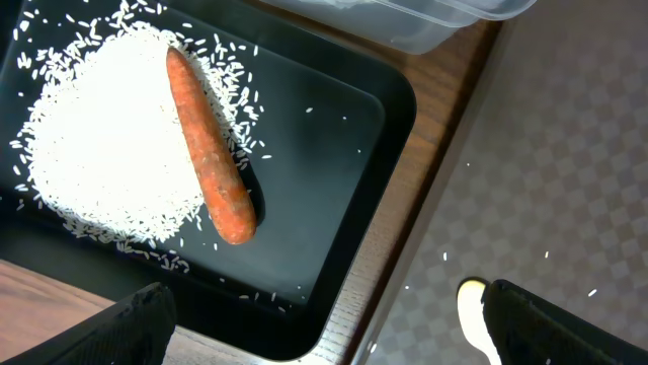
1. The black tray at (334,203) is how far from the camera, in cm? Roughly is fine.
about 23 cm
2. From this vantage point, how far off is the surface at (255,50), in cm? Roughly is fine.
about 22 cm
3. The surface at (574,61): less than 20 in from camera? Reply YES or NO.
YES
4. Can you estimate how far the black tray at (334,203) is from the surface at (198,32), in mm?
about 145 mm
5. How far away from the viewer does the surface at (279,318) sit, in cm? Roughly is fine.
about 23 cm
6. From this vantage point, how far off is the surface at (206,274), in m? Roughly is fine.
about 0.23 m
